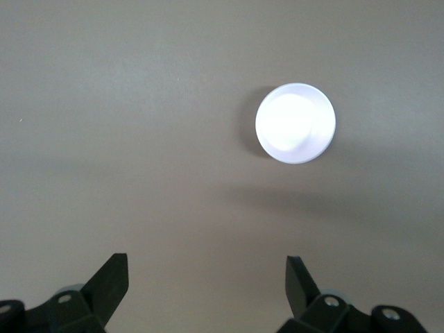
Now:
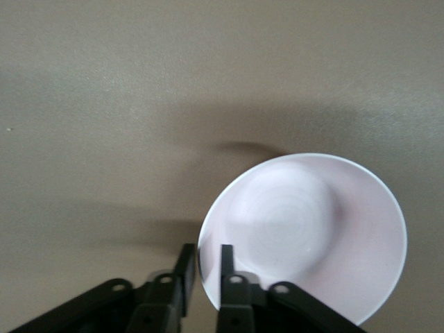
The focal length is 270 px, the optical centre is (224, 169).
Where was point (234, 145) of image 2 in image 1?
[268, 90]
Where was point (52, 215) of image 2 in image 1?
[191, 119]
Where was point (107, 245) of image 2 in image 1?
[212, 134]
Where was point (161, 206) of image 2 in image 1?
[237, 116]
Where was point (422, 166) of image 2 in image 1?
[350, 101]
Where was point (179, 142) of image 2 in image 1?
[246, 88]
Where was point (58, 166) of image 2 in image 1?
[196, 98]
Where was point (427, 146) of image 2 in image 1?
[352, 92]
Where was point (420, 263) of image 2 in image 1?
[351, 147]
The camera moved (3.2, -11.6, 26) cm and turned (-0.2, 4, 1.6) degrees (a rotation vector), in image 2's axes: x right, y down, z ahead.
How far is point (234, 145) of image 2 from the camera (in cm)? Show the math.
Same point in image 1: (268, 90)
Lens distortion: small
With the camera's turn undone = (268, 90) rotated by (0.2, -4, -1.6) degrees = (247, 89)
Parallax in y = 89 − 145 = -56 px
Pixels from centre = 89 − 169 = -80 px
Depth = (focal length × move down − pixels from centre × move ahead) ÷ parallax = (270 × (-11.6) − (-80) × 26) ÷ (-56) = (-3132 − (-2080)) ÷ (-56) = -1052 ÷ (-56) = 18.8 cm
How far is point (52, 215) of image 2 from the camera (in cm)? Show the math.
Same point in image 1: (191, 119)
Lens distortion: small
With the camera's turn undone = (191, 119) rotated by (0.2, -4, -1.6) degrees = (170, 119)
Parallax in x = 170 − 52 = 118 px
Pixels from centre = 170 − 224 = -54 px
Depth = (focal length × move right − pixels from centre × move ahead) ÷ parallax = (270 × 3.2 − (-54) × 26) ÷ 118 = (864 − (-1404)) ÷ 118 = 2268 ÷ 118 = 19.2 cm
